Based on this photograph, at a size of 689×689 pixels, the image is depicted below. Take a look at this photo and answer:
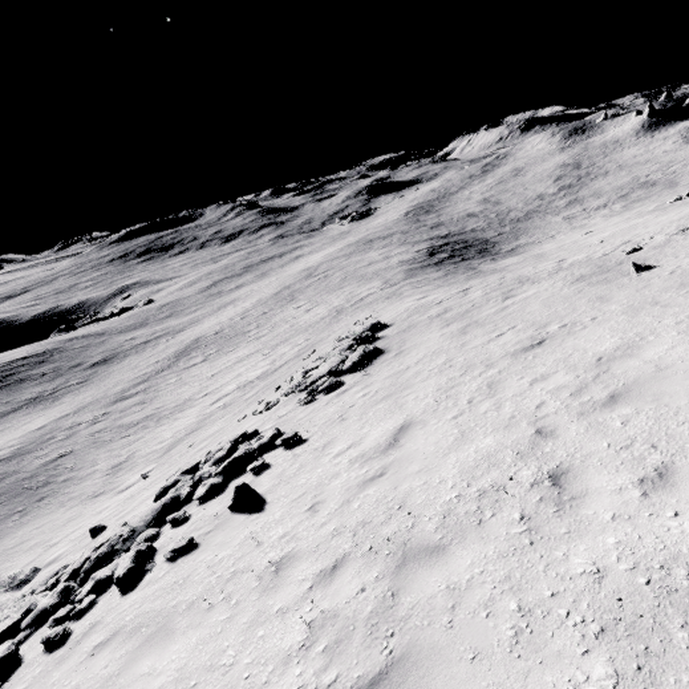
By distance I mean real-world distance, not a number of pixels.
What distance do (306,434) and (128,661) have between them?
6.75 meters

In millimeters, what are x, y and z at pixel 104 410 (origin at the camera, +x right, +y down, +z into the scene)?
(-18765, 5240, 33153)

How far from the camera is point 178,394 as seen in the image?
3139 cm

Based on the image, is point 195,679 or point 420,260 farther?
point 420,260

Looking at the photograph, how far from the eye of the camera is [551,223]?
51935mm

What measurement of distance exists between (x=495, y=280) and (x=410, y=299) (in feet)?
17.8

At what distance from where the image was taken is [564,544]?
14.5 ft

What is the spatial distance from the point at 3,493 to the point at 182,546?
2244 centimetres

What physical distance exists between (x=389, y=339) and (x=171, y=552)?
1267 centimetres

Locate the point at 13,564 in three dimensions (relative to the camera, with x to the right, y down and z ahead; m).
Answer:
(-13.51, 9.03, 17.12)

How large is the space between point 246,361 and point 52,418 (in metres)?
18.3

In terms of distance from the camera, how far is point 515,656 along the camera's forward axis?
3.49 meters

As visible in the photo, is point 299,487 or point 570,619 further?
point 299,487

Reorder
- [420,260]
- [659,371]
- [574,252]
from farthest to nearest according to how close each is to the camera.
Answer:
[420,260] → [574,252] → [659,371]

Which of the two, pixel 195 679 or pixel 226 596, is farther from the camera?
pixel 226 596

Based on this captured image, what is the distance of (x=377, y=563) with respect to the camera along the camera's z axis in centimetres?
542

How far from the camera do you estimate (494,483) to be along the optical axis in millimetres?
5946

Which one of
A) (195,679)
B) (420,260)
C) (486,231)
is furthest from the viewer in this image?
(486,231)

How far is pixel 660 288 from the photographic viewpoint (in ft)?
37.0

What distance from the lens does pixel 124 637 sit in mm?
6628

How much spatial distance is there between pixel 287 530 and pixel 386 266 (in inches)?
1593

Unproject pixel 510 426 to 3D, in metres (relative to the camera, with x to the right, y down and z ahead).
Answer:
(2.91, 1.45, 7.36)

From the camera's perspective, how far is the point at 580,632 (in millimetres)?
3466
